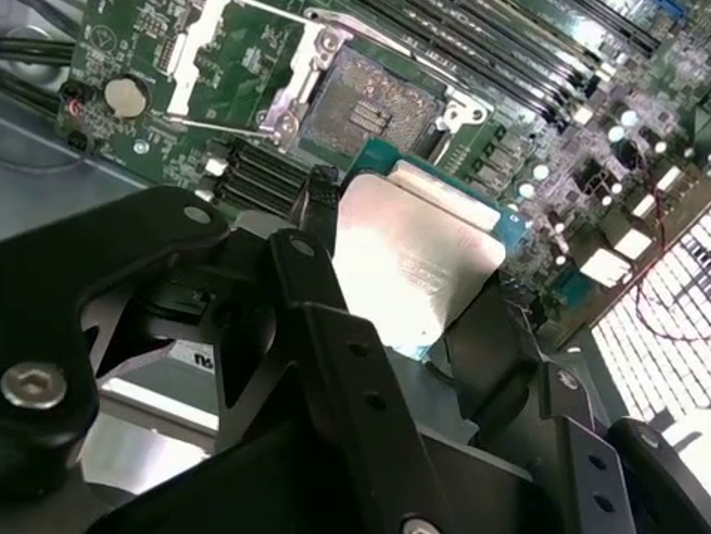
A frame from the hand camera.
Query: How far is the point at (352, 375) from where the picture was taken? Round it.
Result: 8 cm
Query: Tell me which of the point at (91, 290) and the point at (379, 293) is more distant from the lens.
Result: The point at (379, 293)
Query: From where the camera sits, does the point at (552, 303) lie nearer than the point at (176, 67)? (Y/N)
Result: N
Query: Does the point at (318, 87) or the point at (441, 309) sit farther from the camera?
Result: The point at (318, 87)
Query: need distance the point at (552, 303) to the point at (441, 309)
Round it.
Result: 23 cm
